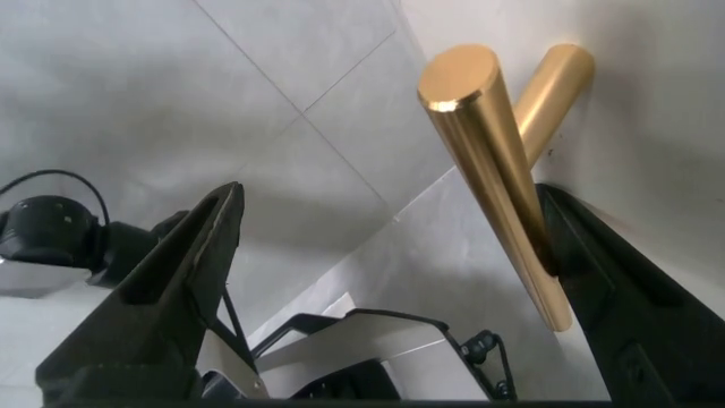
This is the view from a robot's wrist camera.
Please report the distance between the lens and the spot at (378, 145).
A. 76.4 cm B. 223.7 cm C. 130.7 cm D. 44.6 cm
A
Between the spot at (287, 183) and the spot at (440, 196), what's closest to the camera?
A. the spot at (440, 196) B. the spot at (287, 183)
B
Work out how far the spot at (332, 50) is from the camera's viewpoint.
A. 19.6 cm B. 103.2 cm C. 34.1 cm D. 59.3 cm
D
Order the spot at (229, 349) and the spot at (296, 189) by distance to the camera: which is closest?
A. the spot at (229, 349) B. the spot at (296, 189)
A
i need the depth for the spot at (395, 272)
A. 190.7 cm B. 88.9 cm
B
Tell me the distance between the spot at (440, 196) and the spot at (229, 349).
A. 19.2 cm B. 10.8 cm C. 61.1 cm D. 34.3 cm
C
